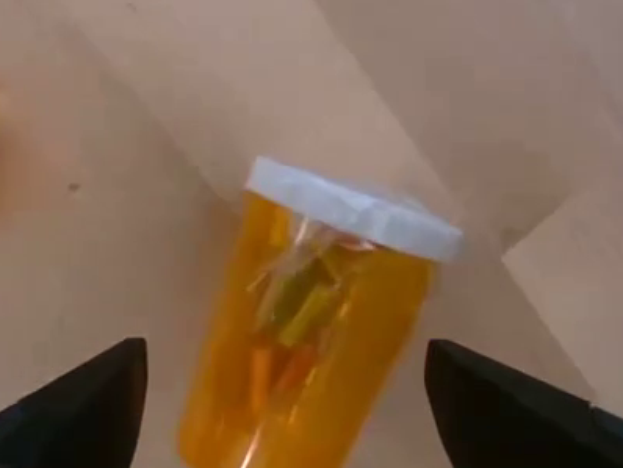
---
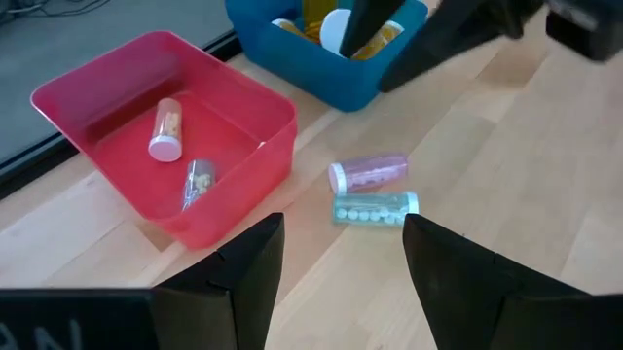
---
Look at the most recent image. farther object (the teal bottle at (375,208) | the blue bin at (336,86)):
The blue bin.
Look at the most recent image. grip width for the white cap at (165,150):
28 mm.
